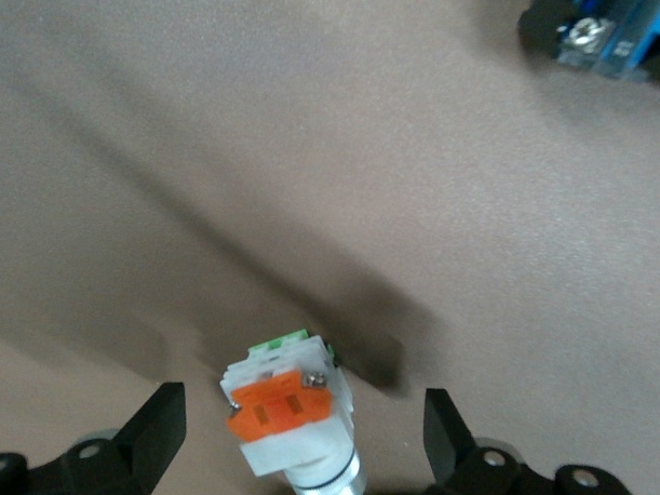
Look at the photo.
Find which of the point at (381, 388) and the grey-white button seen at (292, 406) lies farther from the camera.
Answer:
the point at (381, 388)
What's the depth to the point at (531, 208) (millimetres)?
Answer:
141 mm
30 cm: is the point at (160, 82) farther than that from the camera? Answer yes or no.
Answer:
no
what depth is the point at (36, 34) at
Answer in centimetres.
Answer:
13.0 cm
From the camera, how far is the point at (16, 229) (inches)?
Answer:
5.9 in
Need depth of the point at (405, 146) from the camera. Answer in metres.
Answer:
0.137 m
